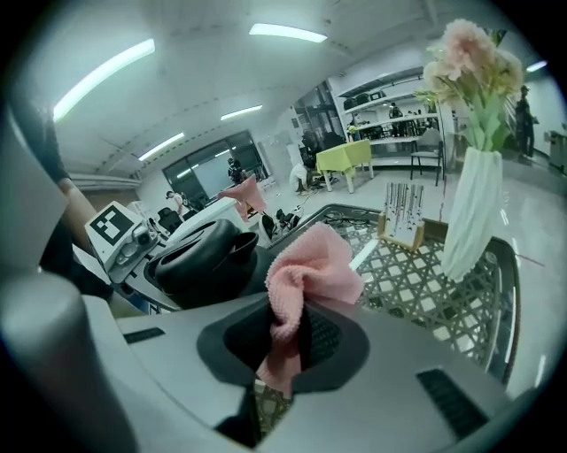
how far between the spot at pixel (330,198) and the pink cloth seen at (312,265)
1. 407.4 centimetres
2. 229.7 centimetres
2.
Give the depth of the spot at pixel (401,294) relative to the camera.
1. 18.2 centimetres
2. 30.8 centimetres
1.
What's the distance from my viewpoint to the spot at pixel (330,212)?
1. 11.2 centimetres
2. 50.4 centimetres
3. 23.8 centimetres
2.
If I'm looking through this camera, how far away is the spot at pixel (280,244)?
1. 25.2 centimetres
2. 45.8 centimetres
2.
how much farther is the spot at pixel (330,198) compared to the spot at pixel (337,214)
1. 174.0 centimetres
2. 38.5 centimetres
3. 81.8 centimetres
1.
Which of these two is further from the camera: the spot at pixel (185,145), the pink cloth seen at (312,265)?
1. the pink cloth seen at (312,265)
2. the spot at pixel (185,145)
2.
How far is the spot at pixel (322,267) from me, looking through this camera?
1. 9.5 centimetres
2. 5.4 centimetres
1.
